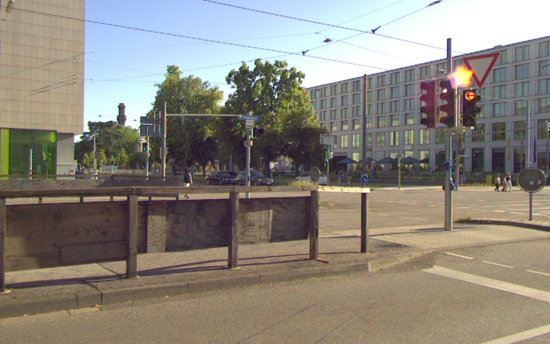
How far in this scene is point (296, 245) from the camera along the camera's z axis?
27.8ft

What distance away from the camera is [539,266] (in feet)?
25.7

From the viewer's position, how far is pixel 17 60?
3491 cm

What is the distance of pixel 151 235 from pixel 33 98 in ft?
115

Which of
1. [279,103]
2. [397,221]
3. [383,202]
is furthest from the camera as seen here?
[279,103]

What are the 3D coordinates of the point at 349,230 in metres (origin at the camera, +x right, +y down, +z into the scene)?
(1.64, 1.25, 10.95)

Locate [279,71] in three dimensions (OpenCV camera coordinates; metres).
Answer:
(0.53, -13.70, 68.61)

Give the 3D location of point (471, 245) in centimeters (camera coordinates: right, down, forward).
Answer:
(363, 130, 938)

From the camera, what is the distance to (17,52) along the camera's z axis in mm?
34885

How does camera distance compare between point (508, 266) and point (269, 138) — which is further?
point (269, 138)

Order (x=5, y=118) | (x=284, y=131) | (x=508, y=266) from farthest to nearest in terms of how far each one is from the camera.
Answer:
(x=284, y=131)
(x=5, y=118)
(x=508, y=266)

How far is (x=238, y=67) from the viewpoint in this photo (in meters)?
64.7

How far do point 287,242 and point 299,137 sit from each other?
2087 inches

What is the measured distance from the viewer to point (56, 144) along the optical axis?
121 ft

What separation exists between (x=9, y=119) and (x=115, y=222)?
34.6 m

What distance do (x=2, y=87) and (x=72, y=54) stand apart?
5.89m

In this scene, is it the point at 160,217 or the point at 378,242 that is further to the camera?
the point at 378,242

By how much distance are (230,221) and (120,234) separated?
149 cm

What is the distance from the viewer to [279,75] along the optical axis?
68.9 m

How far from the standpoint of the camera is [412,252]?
27.9 ft

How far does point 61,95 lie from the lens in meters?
36.8

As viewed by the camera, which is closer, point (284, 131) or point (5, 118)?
point (5, 118)

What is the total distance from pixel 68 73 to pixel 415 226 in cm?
3350
